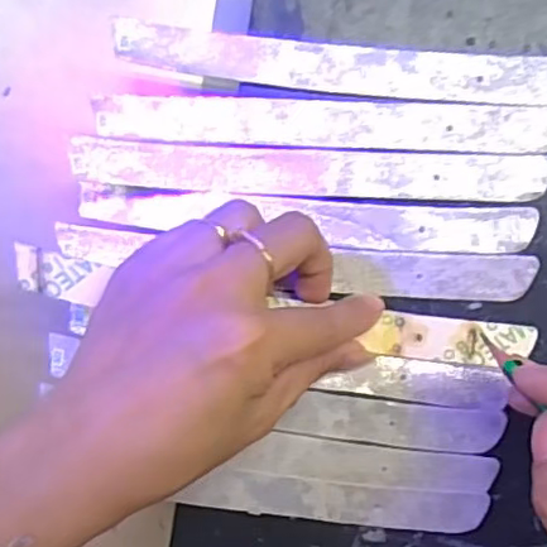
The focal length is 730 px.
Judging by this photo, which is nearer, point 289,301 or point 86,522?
point 86,522

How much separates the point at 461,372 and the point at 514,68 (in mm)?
122

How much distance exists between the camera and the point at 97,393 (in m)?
0.242

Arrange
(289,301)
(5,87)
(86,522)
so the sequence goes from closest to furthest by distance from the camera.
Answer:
(86,522) < (289,301) < (5,87)

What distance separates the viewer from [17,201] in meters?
0.356

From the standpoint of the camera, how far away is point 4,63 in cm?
35.5

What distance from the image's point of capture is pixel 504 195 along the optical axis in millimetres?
297

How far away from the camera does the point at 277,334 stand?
239 millimetres

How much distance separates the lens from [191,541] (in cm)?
31.1

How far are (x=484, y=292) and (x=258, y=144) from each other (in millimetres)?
110

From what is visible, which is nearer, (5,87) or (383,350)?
(383,350)

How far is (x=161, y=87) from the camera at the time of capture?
13.76 inches

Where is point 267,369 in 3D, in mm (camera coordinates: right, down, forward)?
(-2, 31, 237)

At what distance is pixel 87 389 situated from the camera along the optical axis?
24.4 centimetres

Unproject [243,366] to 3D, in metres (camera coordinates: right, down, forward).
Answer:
(-0.010, 0.030, 0.231)

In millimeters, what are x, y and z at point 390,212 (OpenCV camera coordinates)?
(48, -25, 301)

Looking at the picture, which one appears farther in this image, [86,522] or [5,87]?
[5,87]

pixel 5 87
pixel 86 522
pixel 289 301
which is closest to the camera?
pixel 86 522

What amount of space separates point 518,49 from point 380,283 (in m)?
0.106

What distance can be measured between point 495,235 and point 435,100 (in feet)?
0.194

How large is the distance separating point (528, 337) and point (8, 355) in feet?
0.806

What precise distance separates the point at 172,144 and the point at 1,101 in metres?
0.108

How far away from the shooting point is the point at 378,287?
303mm
